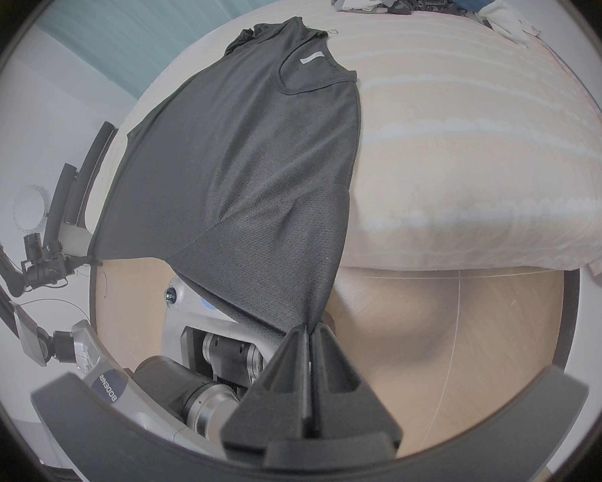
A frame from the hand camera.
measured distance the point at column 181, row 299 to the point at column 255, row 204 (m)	0.370
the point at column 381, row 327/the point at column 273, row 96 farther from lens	point at column 381, row 327
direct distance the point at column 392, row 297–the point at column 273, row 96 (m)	0.498
